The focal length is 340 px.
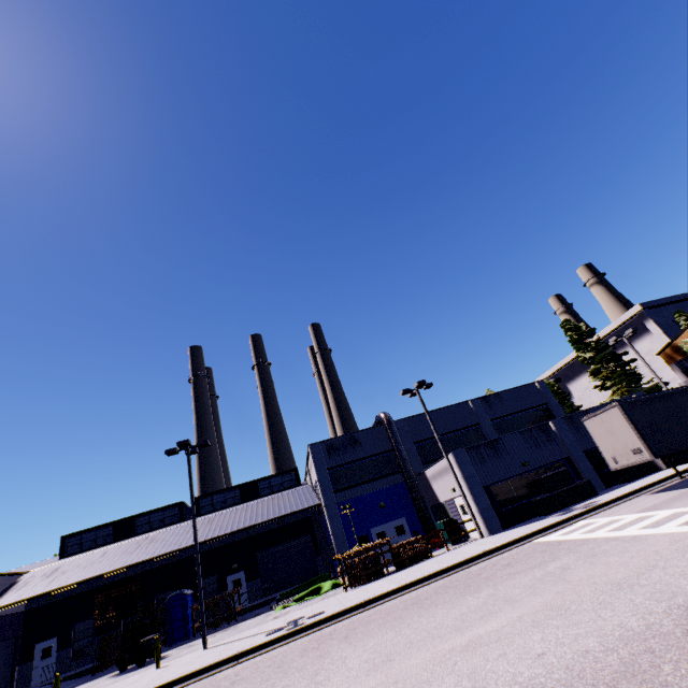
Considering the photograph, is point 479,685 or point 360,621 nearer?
point 479,685

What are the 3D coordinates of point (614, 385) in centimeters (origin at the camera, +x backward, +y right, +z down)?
(-3020, 2374, 363)

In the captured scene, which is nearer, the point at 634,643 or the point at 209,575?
the point at 634,643

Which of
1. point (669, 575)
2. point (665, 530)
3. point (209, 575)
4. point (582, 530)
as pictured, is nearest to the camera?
point (669, 575)

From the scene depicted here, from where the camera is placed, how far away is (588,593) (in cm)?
760

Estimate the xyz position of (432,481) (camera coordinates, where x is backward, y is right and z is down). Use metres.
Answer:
(-26.44, 6.82, 10.53)

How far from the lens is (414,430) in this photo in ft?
103

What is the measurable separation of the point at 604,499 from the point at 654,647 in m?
16.9

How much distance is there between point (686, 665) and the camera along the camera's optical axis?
14.2ft

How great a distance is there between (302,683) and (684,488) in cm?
1760

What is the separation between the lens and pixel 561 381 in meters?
57.0

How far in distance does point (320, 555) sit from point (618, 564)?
92.4 feet

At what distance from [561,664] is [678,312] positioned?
160 ft

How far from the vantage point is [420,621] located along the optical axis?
32.3 feet

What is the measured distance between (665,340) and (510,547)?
4113 centimetres

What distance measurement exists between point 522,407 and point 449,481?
583 inches

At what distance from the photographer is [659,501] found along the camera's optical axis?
14438 mm

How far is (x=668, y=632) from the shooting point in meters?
5.15

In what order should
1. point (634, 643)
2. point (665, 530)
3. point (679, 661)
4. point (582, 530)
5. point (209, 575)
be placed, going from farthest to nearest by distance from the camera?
point (209, 575)
point (582, 530)
point (665, 530)
point (634, 643)
point (679, 661)

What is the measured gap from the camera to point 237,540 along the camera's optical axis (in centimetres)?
3159

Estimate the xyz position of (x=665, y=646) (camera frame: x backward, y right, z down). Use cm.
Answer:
(-485, 454, 426)

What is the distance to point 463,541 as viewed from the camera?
22.8 meters

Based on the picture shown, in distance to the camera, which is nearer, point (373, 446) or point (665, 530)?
point (665, 530)
